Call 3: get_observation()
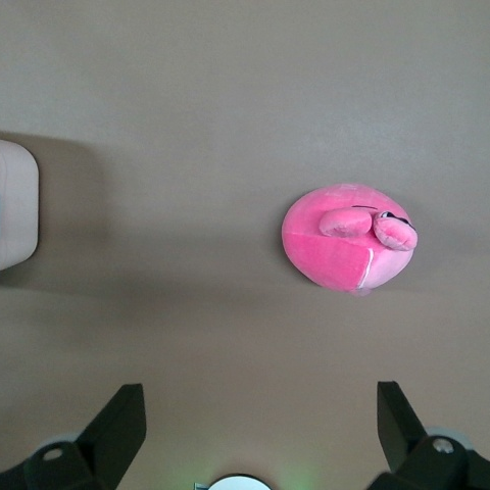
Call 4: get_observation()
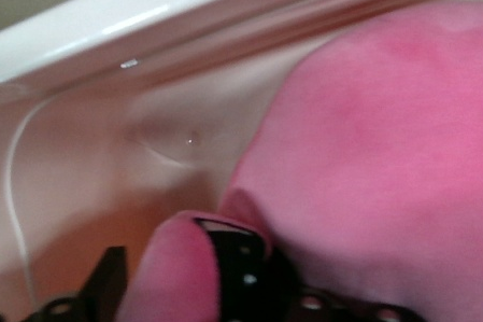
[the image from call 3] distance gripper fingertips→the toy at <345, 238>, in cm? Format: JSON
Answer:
{"answer_cm": 35.0}
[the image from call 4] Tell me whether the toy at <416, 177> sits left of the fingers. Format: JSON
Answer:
{"answer": false}
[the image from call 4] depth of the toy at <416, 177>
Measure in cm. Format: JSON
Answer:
{"answer_cm": 12.0}
